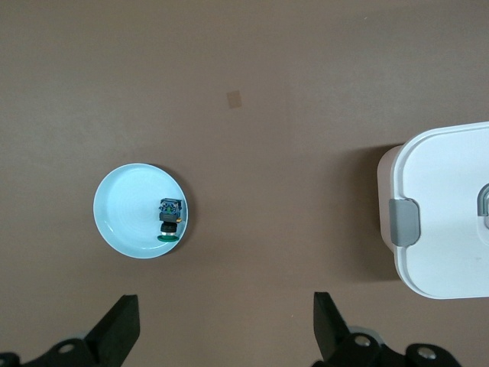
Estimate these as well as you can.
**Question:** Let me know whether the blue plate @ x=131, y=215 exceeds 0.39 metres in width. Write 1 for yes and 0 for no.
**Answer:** 0

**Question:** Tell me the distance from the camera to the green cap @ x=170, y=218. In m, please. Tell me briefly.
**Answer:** About 0.54 metres from the camera.

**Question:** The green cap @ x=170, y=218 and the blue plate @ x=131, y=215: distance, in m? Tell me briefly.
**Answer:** Somewhere around 0.10 metres.

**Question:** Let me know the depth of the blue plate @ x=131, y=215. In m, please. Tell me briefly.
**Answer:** Its depth is about 0.58 metres.

